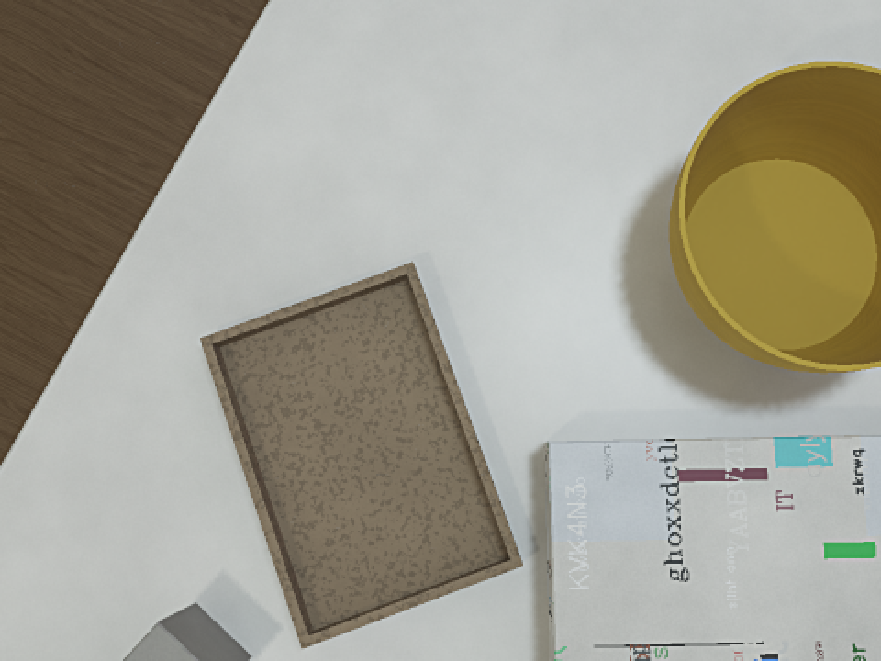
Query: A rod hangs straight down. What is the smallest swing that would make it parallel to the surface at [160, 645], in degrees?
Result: around 89°
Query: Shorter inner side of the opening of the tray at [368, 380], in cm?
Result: around 8.8 cm
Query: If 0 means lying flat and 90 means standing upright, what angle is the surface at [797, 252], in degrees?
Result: around 0°
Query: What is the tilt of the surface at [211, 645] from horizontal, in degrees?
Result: around 90°
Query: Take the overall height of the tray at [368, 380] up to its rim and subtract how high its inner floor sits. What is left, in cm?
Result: around 1.2 cm
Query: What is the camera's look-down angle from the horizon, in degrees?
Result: around 82°
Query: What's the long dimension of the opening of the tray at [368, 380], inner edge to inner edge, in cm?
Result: around 12.8 cm
